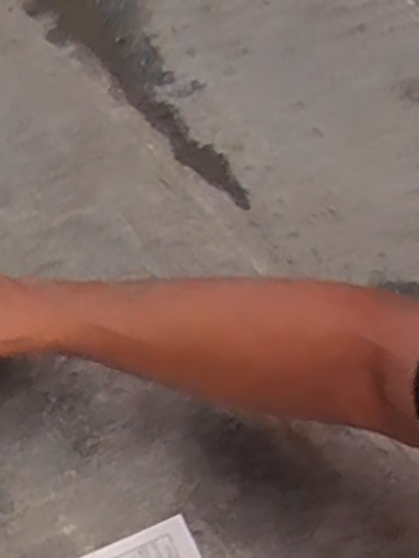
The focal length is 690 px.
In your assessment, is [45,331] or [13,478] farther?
[13,478]

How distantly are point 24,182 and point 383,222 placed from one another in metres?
0.44

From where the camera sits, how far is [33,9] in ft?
3.54

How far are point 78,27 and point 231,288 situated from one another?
0.81 metres

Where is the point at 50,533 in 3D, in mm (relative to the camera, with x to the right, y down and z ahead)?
(-150, 242, 618)

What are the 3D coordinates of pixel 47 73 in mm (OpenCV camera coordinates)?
(-222, -275, 968)

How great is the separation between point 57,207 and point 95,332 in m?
0.48

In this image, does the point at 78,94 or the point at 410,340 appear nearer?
the point at 410,340

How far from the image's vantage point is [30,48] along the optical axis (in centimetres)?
99.1

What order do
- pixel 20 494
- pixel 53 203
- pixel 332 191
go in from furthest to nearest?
pixel 332 191 → pixel 53 203 → pixel 20 494

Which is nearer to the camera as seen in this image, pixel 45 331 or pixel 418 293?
pixel 45 331

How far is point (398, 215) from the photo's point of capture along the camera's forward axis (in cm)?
91.1

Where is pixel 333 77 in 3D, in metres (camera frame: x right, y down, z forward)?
(0.161, -0.266, 1.020)

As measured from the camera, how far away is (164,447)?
2.217 feet

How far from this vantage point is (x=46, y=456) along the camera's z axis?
2.181 feet

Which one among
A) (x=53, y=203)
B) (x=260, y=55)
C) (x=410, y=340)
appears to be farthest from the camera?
(x=260, y=55)

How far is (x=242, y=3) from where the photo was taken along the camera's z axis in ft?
3.62

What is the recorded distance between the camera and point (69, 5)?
3.607 feet

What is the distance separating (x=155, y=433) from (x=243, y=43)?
618 millimetres

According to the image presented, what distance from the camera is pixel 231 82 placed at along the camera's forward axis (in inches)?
40.00

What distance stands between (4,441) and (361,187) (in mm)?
545

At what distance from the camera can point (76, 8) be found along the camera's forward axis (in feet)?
3.60

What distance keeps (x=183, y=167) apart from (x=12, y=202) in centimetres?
23.2
